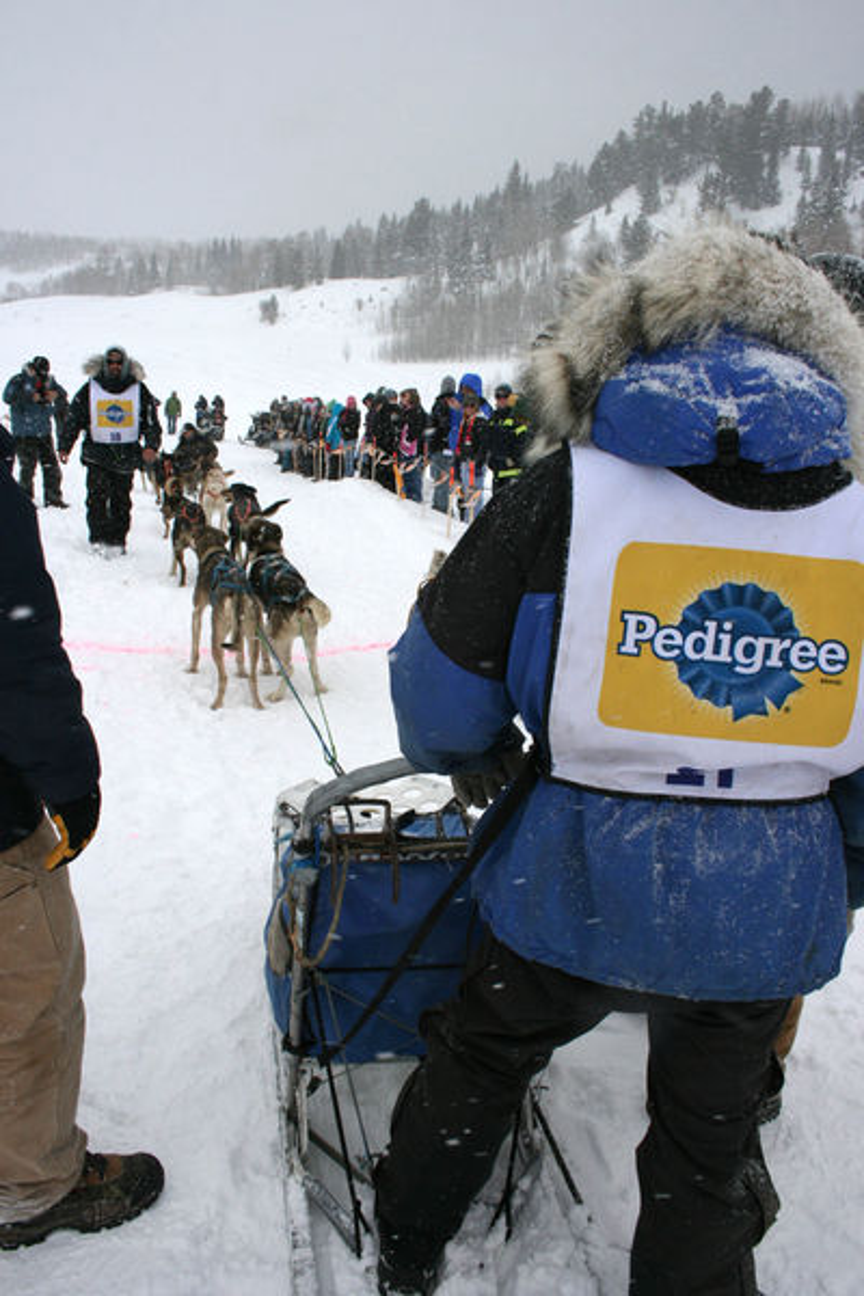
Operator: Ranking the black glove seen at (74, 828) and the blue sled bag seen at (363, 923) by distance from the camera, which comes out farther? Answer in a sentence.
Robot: Between the black glove seen at (74, 828) and the blue sled bag seen at (363, 923), the more distant from the lens is the blue sled bag.
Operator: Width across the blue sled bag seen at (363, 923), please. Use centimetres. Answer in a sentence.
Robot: In reality, the blue sled bag seen at (363, 923) is 46.8 centimetres wide.
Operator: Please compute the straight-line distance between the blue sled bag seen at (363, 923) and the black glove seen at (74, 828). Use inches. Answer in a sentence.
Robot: The Euclidean distance from the blue sled bag seen at (363, 923) to the black glove seen at (74, 828) measures 27.1 inches.
